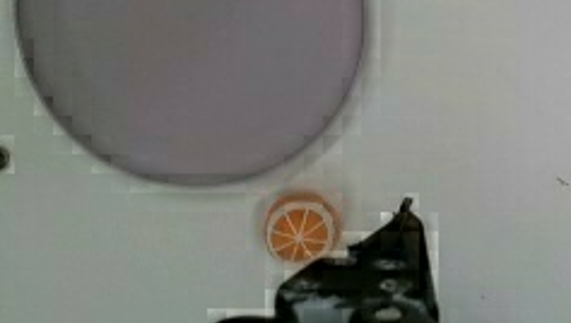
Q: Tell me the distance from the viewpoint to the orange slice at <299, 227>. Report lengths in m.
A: ~0.518 metres.
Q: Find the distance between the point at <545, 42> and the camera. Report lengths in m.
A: ~0.500 metres.
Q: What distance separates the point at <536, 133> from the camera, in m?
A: ~0.504 metres.
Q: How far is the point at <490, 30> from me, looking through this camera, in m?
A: ~0.503 metres.
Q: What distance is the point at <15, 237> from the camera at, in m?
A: ~0.542 metres.
